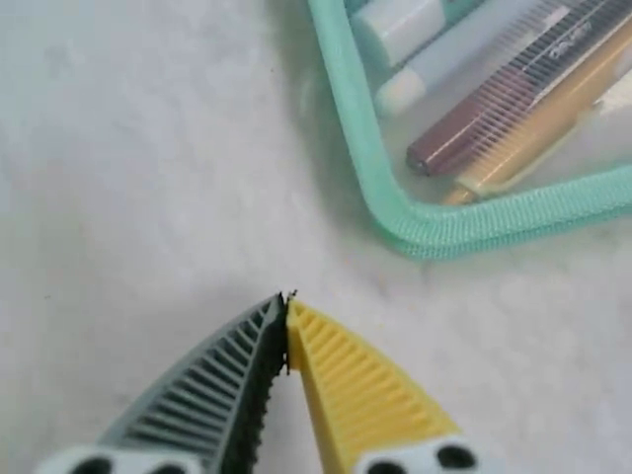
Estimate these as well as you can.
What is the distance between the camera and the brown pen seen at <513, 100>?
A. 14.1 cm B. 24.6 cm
A
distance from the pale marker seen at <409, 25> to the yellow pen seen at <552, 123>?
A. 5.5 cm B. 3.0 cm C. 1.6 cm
A
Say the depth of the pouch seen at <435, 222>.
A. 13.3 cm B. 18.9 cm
A
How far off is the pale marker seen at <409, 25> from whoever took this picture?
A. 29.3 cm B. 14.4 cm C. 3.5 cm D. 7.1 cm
B
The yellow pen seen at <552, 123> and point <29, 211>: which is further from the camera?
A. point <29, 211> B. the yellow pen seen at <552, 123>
A
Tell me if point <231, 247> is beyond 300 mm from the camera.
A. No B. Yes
A
